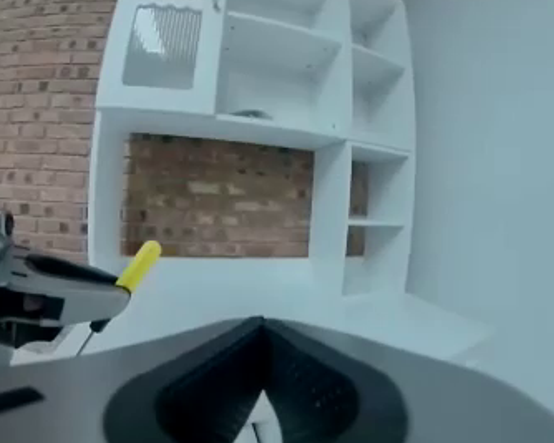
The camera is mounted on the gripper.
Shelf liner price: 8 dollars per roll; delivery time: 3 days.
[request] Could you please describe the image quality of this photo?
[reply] Soft and slightly blurry
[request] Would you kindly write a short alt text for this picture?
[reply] A white shelving unit with a desk surface stands against a brick wall, seen from a gripper's camera.
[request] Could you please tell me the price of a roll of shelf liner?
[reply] The shelf liner costs 8 dollars per roll.
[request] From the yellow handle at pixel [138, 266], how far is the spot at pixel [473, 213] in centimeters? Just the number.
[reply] 105
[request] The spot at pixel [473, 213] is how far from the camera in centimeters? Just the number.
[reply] 81
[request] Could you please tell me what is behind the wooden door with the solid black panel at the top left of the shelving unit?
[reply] The door at the top left is actually white with a ribbed, translucent-looking panel, and what is behind it can't be made out clearly.
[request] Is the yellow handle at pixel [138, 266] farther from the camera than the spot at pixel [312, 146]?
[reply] no
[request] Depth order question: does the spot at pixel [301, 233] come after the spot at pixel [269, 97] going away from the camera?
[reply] yes
